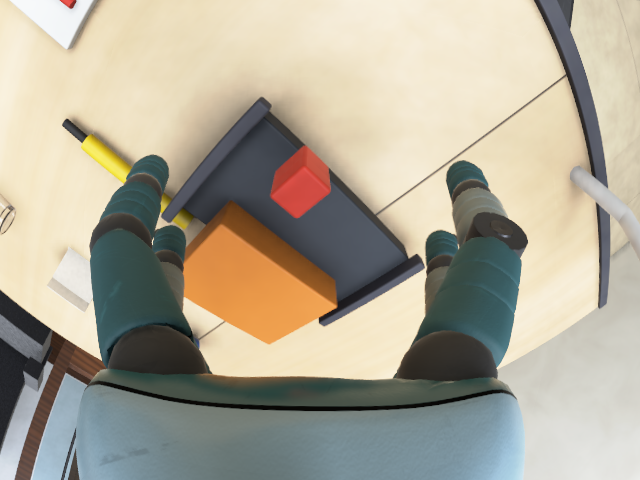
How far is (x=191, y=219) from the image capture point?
242 millimetres

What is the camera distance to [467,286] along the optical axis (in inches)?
2.20

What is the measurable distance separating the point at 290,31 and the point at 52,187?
0.907 ft

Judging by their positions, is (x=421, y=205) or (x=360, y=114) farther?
(x=421, y=205)

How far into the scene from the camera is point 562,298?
35.8 cm

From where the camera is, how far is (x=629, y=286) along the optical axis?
1228 millimetres

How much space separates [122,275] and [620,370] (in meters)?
2.238

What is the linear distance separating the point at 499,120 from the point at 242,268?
0.236m

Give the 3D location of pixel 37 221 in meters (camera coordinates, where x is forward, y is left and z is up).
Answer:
(0.245, 0.336, 0.022)

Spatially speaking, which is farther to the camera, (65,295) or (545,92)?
(65,295)

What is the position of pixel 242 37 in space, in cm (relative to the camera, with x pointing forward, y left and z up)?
(16.4, 5.2, 13.5)

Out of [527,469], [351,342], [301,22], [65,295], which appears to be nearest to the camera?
[301,22]

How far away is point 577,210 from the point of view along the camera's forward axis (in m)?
0.255

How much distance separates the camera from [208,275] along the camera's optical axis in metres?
0.222

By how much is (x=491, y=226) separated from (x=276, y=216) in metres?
0.177

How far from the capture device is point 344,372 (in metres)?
0.440

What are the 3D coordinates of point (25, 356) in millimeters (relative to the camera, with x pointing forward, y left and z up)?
(943, 1541, -609)

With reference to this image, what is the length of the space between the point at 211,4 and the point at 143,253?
0.183 m

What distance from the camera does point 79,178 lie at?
0.219 metres

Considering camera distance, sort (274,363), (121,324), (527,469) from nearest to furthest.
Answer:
(121,324)
(274,363)
(527,469)

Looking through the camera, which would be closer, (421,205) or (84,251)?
(421,205)

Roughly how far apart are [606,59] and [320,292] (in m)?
1.552

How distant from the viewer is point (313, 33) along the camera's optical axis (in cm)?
16.5
